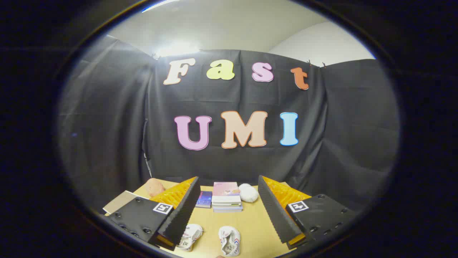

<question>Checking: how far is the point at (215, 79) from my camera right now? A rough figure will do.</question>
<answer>883 millimetres</answer>
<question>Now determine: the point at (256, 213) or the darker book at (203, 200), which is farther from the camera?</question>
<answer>the darker book at (203, 200)</answer>
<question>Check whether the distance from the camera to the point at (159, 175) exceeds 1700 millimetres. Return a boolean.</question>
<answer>false</answer>
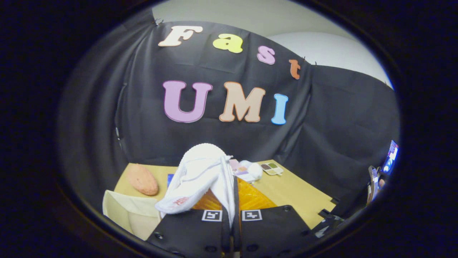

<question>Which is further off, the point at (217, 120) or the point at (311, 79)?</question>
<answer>the point at (311, 79)</answer>
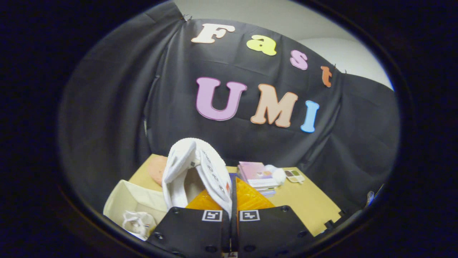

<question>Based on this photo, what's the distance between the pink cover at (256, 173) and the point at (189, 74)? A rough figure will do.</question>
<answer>809 millimetres</answer>
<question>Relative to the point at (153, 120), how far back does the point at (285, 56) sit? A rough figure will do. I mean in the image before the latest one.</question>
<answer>213 millimetres</answer>
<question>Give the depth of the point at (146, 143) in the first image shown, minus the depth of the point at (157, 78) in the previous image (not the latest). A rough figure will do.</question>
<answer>280 millimetres</answer>
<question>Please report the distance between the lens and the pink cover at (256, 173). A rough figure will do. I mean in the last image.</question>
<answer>557 millimetres</answer>
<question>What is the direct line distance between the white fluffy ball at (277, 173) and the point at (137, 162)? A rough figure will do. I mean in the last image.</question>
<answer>928 millimetres</answer>
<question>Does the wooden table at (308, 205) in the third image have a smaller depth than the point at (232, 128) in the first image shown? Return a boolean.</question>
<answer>true</answer>
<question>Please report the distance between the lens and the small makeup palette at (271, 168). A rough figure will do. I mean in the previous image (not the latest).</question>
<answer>795 millimetres</answer>
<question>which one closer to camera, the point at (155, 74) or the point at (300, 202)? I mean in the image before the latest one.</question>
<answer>the point at (300, 202)</answer>
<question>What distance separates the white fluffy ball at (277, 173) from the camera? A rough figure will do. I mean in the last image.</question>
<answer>577 millimetres</answer>
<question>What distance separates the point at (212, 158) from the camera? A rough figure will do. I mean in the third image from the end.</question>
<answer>915 millimetres</answer>
